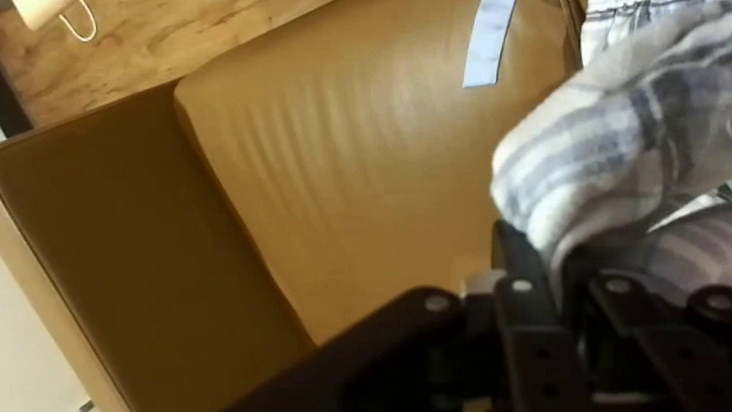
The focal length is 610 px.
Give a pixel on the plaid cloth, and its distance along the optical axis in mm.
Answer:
(667,127), 145 mm

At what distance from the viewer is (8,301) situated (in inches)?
80.49

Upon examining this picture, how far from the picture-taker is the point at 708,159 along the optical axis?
0.153m

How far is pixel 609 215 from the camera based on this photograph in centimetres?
14.6

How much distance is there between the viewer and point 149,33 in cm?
161.3

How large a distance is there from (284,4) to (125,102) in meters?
0.583

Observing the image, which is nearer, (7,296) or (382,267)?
(382,267)

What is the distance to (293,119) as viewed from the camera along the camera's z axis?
73.1 cm

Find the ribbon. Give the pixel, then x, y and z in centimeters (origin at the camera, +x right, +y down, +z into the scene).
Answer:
(504, 2), at (12.0, -17.7, 52.0)

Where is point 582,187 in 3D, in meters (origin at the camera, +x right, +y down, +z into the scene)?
(0.052, -0.004, 0.143)

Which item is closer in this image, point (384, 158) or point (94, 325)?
point (384, 158)

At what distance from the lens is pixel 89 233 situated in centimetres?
78.4

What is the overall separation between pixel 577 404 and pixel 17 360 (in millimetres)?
2284

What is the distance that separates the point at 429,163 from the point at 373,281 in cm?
20.8

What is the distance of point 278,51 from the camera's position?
73.2 cm

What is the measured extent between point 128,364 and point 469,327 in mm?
774

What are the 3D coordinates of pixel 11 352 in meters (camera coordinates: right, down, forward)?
(-1.089, 0.452, 2.023)

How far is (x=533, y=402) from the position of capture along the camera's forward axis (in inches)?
3.30

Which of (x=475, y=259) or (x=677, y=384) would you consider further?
(x=475, y=259)
